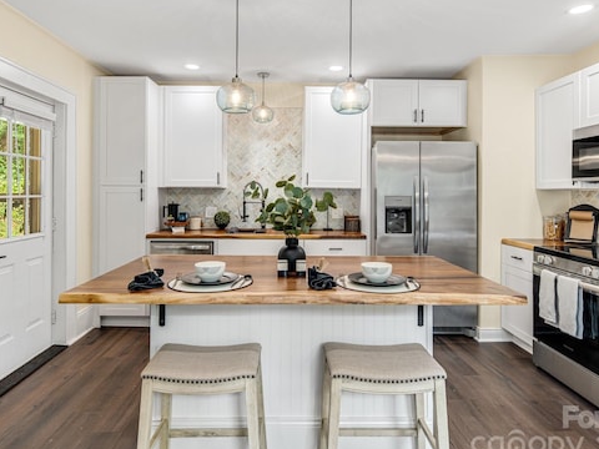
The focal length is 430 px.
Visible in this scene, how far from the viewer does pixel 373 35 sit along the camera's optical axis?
131 inches

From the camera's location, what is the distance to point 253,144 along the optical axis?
4707mm

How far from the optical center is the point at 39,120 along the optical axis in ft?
11.1

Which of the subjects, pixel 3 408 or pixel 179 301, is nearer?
pixel 179 301

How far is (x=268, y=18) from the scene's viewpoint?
3.02 meters

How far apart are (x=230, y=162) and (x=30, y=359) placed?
2.58 m

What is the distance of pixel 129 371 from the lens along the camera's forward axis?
10.4 feet

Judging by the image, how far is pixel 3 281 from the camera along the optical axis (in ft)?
9.75

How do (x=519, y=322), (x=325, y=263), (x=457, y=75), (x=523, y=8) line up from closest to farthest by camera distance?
(x=325, y=263), (x=523, y=8), (x=519, y=322), (x=457, y=75)

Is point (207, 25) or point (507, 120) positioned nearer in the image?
point (207, 25)

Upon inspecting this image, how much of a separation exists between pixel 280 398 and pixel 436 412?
73cm

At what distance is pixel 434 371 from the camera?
1738 mm

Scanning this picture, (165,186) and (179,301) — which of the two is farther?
(165,186)

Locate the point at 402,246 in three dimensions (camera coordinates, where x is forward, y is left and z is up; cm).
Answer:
(396, -93, -20)

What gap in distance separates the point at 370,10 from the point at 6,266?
3.08 meters

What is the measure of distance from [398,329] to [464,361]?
5.55ft

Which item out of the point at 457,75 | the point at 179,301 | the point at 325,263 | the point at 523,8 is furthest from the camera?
the point at 457,75

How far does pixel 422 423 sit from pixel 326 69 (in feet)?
10.8

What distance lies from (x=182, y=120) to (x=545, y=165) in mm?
3417

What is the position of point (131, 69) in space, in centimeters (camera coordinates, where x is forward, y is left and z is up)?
(419, 166, 153)

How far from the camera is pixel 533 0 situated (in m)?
2.76

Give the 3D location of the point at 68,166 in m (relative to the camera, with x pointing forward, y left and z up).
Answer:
(3.62, 1.97, 0.49)

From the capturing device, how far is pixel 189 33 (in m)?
3.28
